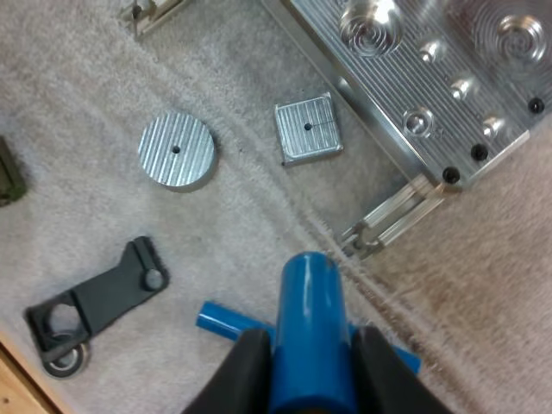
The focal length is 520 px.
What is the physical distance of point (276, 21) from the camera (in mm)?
383

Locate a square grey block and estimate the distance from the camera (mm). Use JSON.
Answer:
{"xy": [308, 128], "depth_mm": 348}

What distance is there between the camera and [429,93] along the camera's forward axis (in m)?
0.321

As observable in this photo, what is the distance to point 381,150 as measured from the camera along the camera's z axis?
376 mm

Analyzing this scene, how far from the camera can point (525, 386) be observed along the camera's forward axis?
1.190 feet

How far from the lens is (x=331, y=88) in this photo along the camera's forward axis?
378 mm

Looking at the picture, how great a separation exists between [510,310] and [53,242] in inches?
12.59

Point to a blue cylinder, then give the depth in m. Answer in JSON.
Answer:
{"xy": [310, 320], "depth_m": 0.109}

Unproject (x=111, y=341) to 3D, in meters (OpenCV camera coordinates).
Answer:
(-0.117, 0.086, 0.360)

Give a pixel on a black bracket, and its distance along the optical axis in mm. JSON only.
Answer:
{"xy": [93, 302], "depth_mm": 348}

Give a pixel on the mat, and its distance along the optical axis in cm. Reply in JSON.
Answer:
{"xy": [104, 70], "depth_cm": 37.7}

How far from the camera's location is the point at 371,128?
0.347 m

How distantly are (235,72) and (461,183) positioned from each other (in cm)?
17.6

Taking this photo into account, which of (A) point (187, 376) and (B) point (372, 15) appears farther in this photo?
(A) point (187, 376)

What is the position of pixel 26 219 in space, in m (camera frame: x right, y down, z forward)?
(-0.177, 0.003, 0.366)

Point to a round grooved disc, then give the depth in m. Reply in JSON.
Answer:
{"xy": [177, 149], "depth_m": 0.346}

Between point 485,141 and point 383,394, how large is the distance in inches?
10.56

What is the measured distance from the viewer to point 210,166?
1.140ft

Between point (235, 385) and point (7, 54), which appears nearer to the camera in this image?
point (235, 385)

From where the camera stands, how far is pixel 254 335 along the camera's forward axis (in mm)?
104

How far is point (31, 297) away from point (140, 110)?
14.9 cm
